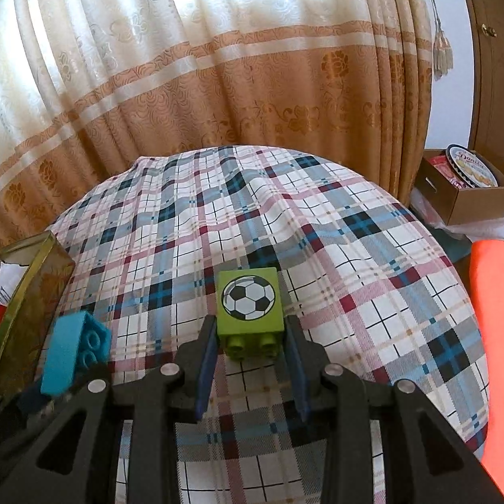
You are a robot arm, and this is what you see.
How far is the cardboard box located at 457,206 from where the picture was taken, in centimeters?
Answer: 53.0 cm
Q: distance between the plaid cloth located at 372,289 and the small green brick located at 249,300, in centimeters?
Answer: 7.3 cm
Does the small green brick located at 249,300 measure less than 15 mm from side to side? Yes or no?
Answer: no
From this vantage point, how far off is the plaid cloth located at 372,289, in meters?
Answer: 0.131 m
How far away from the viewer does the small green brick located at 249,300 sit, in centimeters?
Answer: 11.5 cm
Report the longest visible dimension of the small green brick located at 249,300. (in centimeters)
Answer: 4.5 cm
